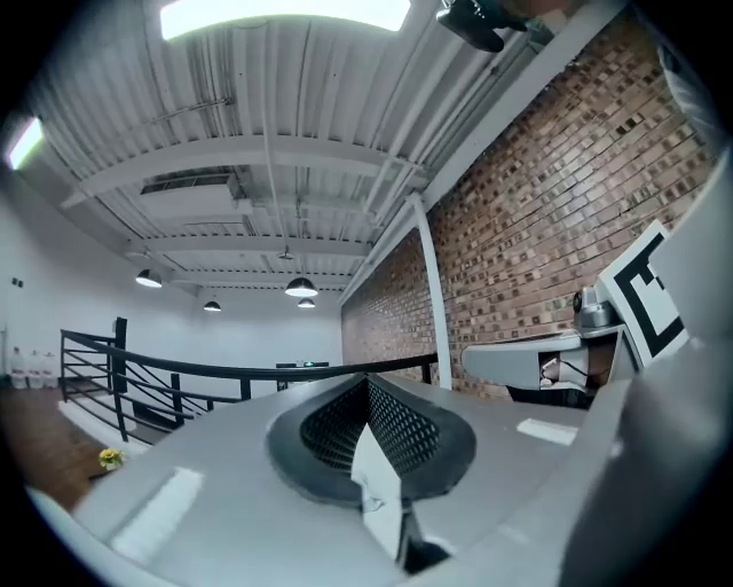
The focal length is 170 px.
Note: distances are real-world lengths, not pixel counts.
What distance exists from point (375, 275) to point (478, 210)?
2309 mm

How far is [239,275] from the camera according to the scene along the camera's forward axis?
14.235ft

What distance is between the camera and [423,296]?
1.804 metres

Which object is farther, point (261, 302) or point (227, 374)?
point (261, 302)

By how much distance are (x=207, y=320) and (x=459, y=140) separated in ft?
25.374

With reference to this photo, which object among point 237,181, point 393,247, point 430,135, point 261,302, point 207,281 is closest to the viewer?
point 430,135

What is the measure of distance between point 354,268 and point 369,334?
2.153 metres

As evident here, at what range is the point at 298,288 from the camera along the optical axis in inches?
98.50

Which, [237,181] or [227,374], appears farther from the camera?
[237,181]

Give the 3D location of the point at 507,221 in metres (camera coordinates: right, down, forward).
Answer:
(0.906, -0.447, 0.886)

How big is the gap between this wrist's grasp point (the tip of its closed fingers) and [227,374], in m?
1.382

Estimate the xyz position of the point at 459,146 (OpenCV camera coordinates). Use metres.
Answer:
(0.925, -1.446, 1.296)

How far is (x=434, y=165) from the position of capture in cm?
171.4

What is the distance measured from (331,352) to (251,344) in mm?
2808

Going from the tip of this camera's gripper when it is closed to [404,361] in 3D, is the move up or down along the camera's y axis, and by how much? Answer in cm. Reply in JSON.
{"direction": "down", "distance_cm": 52.8}

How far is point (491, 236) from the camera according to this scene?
3.339ft

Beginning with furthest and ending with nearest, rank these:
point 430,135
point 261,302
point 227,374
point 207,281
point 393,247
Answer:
point 261,302 → point 207,281 → point 393,247 → point 430,135 → point 227,374

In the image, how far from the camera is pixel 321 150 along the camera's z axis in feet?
4.298

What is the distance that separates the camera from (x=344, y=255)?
329.4 cm

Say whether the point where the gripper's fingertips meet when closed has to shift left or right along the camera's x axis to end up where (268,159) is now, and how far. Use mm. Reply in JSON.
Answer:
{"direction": "left", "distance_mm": 858}

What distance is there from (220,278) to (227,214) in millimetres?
3348

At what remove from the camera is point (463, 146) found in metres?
1.166

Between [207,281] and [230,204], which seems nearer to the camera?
[230,204]

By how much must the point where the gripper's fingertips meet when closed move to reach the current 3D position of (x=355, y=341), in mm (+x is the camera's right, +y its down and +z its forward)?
(-310, 1293, 4453)

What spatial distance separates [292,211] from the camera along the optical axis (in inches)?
90.78

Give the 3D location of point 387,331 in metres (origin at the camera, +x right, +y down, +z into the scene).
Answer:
(0.327, 0.636, 2.654)

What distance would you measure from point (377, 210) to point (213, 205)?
2110mm
